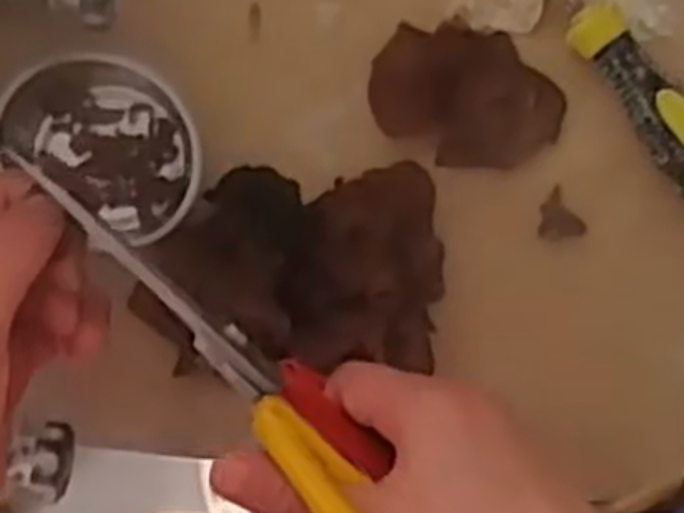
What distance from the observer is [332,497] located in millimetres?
354

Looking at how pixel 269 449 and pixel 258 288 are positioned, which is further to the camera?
pixel 258 288

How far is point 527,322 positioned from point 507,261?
0.028 meters

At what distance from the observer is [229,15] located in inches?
20.81

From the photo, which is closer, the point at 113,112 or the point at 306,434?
the point at 306,434

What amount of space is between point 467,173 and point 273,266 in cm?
9.7

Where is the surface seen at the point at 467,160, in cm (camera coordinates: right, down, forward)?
(5.4, -4.2, 52.1)

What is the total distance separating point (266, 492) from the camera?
14.12 inches

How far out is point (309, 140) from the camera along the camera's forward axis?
52.7 cm

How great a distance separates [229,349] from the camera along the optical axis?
37.8cm

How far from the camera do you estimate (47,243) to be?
1.198 ft

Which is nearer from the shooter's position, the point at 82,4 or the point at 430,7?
the point at 82,4

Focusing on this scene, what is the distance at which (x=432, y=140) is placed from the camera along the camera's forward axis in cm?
52.3

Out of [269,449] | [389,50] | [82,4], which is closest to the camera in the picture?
[269,449]

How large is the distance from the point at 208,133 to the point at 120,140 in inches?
1.47

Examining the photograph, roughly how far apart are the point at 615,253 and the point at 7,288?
0.274 m

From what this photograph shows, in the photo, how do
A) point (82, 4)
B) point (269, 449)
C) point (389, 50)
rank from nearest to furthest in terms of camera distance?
point (269, 449) → point (82, 4) → point (389, 50)

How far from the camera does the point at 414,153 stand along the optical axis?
0.527 metres

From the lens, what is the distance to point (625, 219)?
1.718 ft

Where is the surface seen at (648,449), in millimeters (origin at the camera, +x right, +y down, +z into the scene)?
(133, 83, 522)

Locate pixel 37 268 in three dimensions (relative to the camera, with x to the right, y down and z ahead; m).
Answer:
(-0.089, 0.003, 0.362)

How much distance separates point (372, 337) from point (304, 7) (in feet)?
0.486

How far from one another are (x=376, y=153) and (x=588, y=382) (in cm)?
13.6
